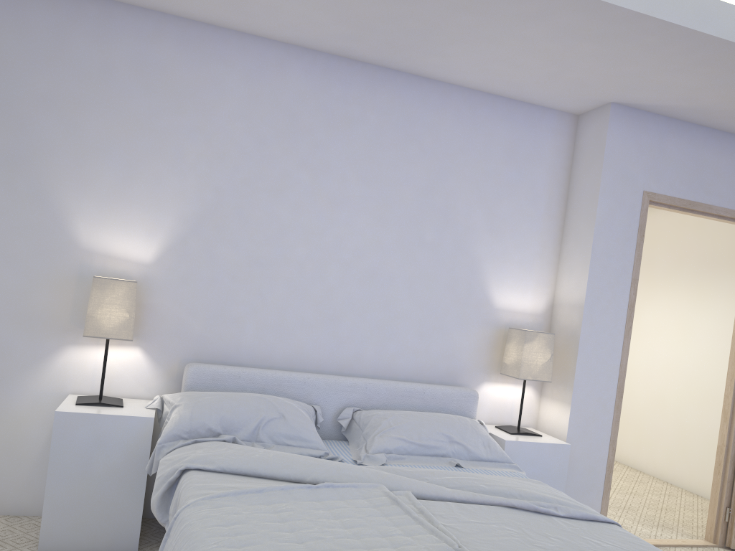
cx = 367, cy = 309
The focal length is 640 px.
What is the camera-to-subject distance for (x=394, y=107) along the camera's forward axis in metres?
3.48

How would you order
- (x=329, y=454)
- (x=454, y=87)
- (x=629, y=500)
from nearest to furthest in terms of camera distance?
1. (x=329, y=454)
2. (x=454, y=87)
3. (x=629, y=500)

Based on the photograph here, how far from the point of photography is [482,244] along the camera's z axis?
3.68 m

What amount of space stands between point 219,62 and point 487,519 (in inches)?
98.1

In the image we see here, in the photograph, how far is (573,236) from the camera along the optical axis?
3725mm

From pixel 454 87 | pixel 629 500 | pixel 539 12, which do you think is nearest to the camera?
pixel 539 12

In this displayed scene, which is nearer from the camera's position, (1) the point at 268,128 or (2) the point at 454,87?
(1) the point at 268,128

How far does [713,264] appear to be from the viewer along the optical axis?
17.5ft

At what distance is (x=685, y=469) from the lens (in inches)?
211

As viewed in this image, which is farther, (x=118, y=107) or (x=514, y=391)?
(x=514, y=391)

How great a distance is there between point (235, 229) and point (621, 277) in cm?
216

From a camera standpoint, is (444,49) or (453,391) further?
(453,391)

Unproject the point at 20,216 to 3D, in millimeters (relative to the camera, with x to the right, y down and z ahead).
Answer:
(-1621, -436, 2968)

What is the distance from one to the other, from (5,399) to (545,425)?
9.43 ft

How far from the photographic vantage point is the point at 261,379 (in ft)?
10.4

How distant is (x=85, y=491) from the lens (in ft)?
8.93

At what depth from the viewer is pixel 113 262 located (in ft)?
10.2

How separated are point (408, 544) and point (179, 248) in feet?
6.52

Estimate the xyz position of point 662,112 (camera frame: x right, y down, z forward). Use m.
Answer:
(1.67, -1.12, 3.59)

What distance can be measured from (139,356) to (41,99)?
1.29 metres

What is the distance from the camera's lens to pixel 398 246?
3527 mm

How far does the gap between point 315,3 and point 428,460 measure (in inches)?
84.6

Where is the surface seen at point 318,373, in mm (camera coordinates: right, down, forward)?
(-265, 344, 3428)
